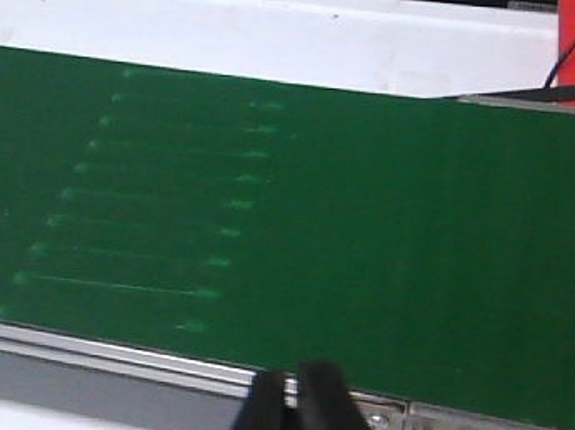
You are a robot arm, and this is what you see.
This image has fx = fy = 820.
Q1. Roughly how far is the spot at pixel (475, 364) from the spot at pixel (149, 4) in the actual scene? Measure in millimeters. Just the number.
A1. 354

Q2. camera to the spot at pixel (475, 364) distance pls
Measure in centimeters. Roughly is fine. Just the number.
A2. 28

